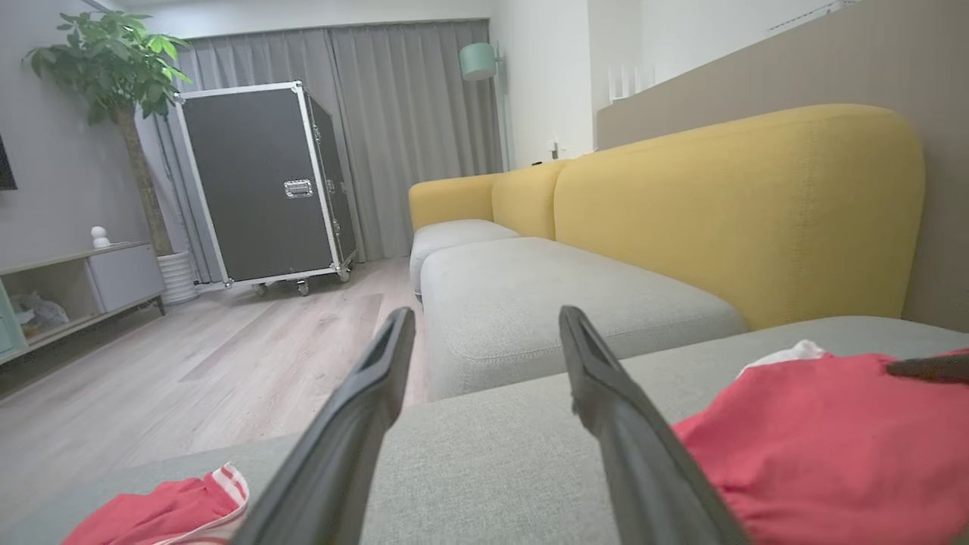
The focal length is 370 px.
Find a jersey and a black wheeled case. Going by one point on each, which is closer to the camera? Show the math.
Jersey: at (174, 507), depth ≈ 23.2 cm
Black wheeled case: at (261, 182), depth ≈ 222.1 cm
Compare the depths: 23.2 < 222.1
Closer: jersey
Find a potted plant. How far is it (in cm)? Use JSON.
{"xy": [113, 69], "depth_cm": 209.9}
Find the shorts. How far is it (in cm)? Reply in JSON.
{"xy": [817, 439], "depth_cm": 21.1}
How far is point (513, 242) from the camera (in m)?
1.42
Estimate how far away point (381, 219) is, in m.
3.48
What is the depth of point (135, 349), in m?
1.78
